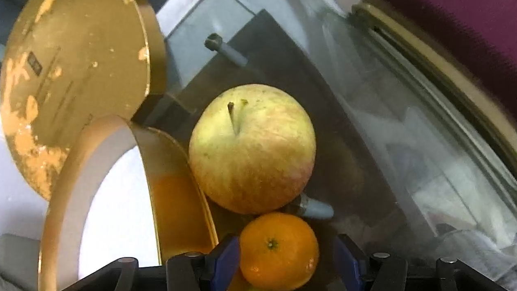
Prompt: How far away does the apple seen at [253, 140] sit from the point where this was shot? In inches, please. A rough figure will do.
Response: 6 inches

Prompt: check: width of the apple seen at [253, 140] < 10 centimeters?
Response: yes

